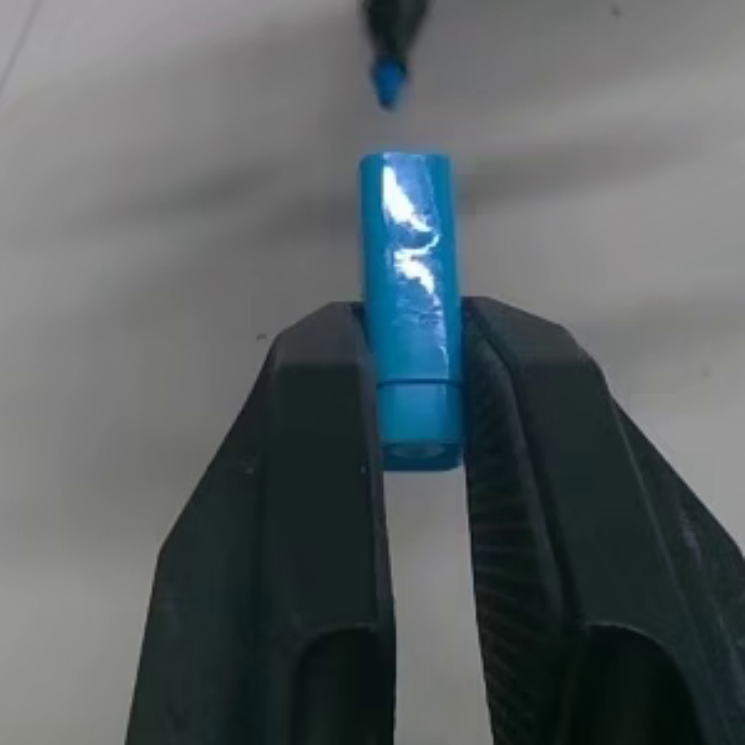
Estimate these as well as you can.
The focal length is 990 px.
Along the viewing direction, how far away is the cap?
The camera is separated from the cap by 10.2 cm.
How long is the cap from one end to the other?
The estimated length of the cap is 3.5 cm.
